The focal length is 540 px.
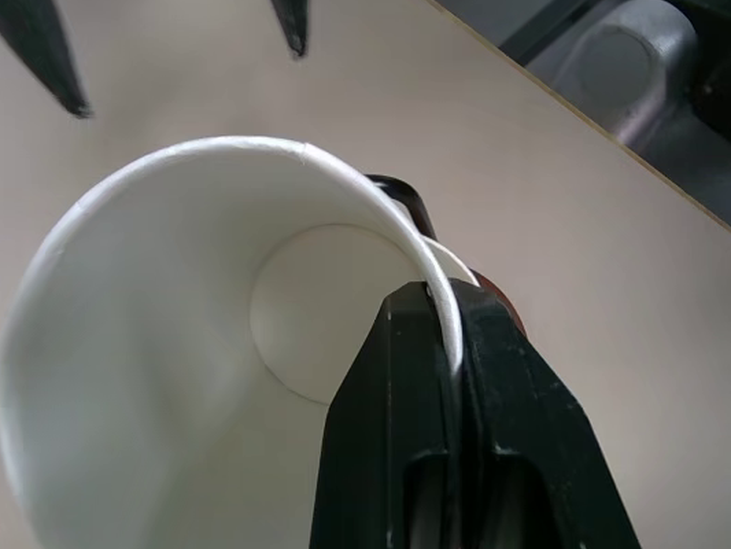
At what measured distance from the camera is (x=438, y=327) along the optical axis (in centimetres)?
7.3

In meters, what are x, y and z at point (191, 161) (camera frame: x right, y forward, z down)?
(-0.025, 0.076, -0.016)

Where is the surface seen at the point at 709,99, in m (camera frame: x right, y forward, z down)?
(0.269, 0.410, -0.137)

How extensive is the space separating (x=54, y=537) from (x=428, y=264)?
66mm

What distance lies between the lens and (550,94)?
28.4cm

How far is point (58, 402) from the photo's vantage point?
86 millimetres

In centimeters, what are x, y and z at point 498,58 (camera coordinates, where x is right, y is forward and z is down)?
(7.4, 29.4, -12.0)

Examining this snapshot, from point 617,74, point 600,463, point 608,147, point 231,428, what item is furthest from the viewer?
point 617,74

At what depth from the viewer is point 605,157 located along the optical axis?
0.269 meters

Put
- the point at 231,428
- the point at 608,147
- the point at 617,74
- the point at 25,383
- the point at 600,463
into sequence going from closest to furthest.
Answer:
the point at 600,463 → the point at 25,383 → the point at 231,428 → the point at 608,147 → the point at 617,74

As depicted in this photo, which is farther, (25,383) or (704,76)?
(704,76)

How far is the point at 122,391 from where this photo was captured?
0.333 ft

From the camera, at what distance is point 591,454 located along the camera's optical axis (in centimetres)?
5.9

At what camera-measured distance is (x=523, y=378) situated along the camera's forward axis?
65 mm

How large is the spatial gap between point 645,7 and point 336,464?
0.417m

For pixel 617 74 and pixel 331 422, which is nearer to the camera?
pixel 331 422

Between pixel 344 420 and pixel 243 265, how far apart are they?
0.277 ft

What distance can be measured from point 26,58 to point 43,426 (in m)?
0.073

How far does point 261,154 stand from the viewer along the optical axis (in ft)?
0.240

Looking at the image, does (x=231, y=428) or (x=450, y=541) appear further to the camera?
(x=231, y=428)

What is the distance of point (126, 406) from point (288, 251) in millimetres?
57

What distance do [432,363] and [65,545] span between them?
60mm

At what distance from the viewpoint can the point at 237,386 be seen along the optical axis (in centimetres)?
14.4
